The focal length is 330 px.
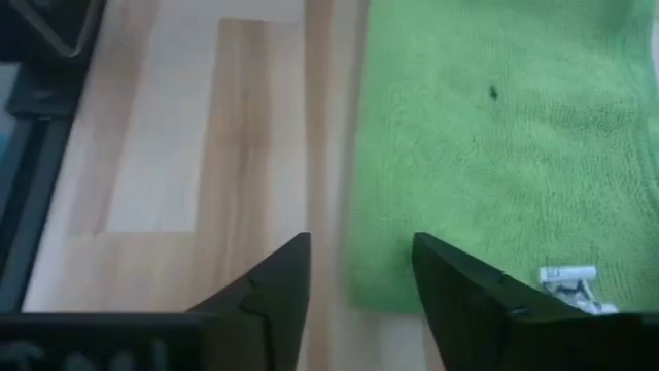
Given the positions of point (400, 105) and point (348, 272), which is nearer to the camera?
point (348, 272)

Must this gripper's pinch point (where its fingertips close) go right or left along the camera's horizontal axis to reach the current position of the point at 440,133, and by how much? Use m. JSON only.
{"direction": "right", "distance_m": 0.041}

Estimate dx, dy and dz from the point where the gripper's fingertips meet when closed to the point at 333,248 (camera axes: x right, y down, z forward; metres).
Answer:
(-0.009, 0.006, 0.023)

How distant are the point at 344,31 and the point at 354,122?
55 millimetres

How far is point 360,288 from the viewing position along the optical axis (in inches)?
4.98

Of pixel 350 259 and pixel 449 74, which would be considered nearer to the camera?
pixel 350 259

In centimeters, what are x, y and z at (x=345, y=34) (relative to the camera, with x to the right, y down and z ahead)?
(0.8, -7.9, 17.2)

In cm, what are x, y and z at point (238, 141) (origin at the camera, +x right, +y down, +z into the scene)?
(-4.0, -1.9, 14.3)

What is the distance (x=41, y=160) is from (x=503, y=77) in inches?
8.48

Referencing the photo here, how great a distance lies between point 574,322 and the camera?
4.5 cm

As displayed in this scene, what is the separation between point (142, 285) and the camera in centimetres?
11.9

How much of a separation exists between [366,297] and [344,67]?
0.108 m

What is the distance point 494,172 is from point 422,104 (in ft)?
0.153

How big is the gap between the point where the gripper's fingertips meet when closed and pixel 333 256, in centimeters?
2.6

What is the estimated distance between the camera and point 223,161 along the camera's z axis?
13.9 centimetres

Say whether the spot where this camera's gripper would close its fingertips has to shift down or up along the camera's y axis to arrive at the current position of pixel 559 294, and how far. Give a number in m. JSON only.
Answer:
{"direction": "down", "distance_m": 0.026}

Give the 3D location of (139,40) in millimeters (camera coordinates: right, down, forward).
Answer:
(-90, -69, 155)

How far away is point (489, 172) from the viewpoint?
153 millimetres

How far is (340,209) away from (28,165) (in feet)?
0.404

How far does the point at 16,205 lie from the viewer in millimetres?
121

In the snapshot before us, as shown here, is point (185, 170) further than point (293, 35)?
No

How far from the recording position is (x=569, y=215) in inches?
5.94

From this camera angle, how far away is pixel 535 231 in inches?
5.74

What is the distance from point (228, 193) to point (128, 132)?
0.050m

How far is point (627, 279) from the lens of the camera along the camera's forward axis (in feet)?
0.474
